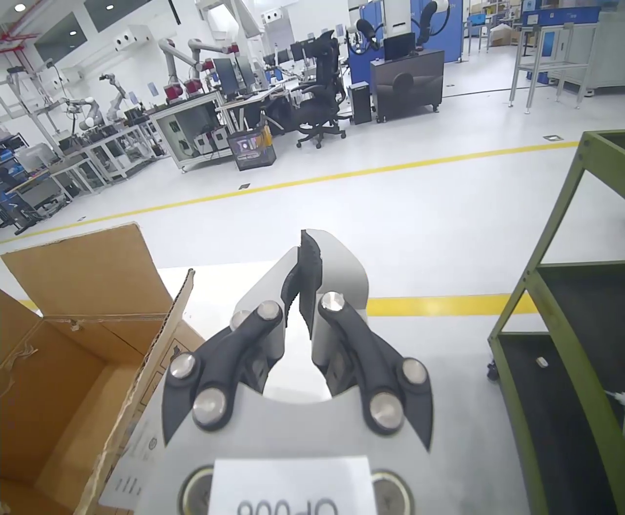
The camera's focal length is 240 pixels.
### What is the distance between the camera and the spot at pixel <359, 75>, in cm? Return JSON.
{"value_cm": 328.4}

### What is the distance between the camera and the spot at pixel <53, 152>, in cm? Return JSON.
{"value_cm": 412.1}

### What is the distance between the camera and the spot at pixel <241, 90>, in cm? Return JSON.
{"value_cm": 295.7}

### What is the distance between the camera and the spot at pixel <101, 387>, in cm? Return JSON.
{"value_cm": 42.2}

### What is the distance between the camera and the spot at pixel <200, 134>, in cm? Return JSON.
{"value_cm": 330.0}

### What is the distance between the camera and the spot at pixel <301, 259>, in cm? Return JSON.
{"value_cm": 12.2}

